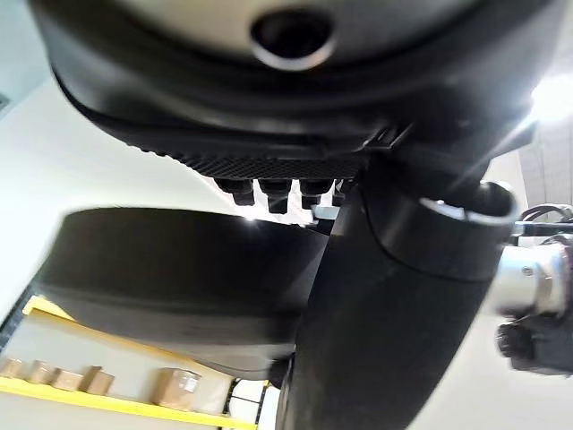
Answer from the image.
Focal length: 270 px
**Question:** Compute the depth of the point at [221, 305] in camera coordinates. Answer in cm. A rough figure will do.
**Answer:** about 10 cm

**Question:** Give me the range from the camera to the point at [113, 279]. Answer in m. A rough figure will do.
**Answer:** about 0.10 m

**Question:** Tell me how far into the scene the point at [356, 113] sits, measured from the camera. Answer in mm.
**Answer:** about 56 mm

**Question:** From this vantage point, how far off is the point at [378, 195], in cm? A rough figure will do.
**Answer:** about 7 cm

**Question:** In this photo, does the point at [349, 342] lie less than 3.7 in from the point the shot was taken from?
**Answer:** yep

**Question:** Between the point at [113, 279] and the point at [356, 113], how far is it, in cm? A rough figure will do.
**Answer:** about 10 cm

